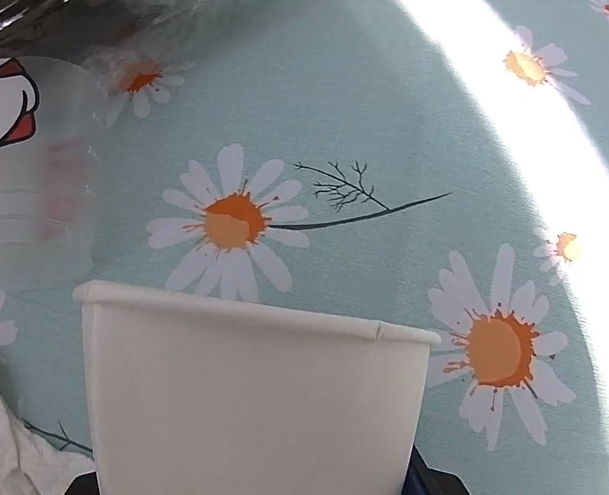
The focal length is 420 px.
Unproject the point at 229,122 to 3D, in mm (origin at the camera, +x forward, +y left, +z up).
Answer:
(168, 29, 52)

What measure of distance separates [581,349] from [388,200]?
0.299 ft

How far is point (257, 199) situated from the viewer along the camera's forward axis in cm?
15.5

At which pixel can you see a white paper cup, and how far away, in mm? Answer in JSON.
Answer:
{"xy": [254, 422], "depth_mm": 73}

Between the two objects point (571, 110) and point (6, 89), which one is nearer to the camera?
point (6, 89)

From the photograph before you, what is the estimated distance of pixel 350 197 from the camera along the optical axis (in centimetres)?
15.3

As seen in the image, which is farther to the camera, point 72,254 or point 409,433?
point 72,254

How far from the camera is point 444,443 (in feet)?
0.401

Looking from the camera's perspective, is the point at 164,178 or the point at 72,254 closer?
the point at 72,254

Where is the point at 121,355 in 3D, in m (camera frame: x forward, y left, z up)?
(0.069, 0.033, -0.019)

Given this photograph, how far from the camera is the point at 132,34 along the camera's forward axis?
0.148 m

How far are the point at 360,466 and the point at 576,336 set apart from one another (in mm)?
103

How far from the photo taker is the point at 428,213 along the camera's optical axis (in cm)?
14.9

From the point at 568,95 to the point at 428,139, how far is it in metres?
0.086

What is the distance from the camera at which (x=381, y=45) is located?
17.8 centimetres

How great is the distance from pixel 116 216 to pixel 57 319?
0.048m

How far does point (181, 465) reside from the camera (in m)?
0.069

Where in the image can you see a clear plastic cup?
(14, 202)

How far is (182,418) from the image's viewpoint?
70 mm
